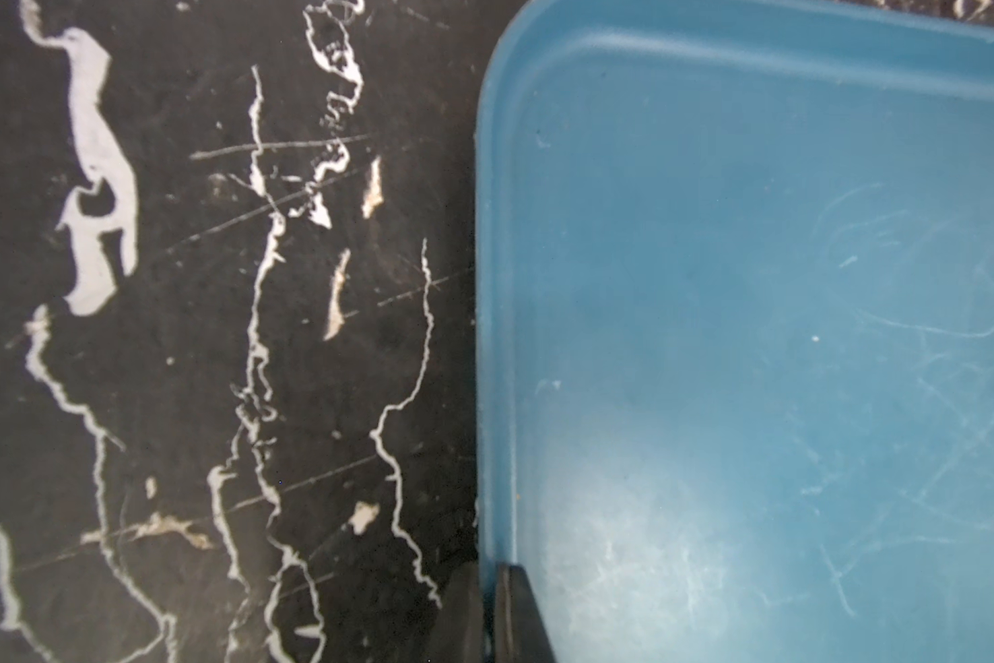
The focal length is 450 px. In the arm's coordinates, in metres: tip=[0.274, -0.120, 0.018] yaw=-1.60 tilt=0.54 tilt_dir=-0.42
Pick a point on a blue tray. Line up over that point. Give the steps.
Blue tray: pixel (817, 213)
Going straight down, the gripper lands at: (483, 568)
Gap right in the picture ≈ 0.088 m
Gap up in the picture ≈ 0.080 m
Picture right, in the arm's axes = (cos(yaw), sin(yaw)) = (cos(-1.60), sin(-1.60)) = (-0.029, -1.000)
Picture up, in the arm's axes = (-sin(yaw), cos(yaw)) = (1.000, -0.029)
Move = gap right × picture right + gap up × picture up = 0.088 × (-0.029, -1.000) + 0.080 × (1.000, -0.029) = (0.077, -0.090) m
New position = tip + move = (0.274, -0.120) + (0.077, -0.090) = (0.351, -0.210) m
Length of the move = √(0.077² + (-0.090)²) = 0.118 m
Lined up before the move (within 0.02 m)? 0.118 ≥ 0.02, so no
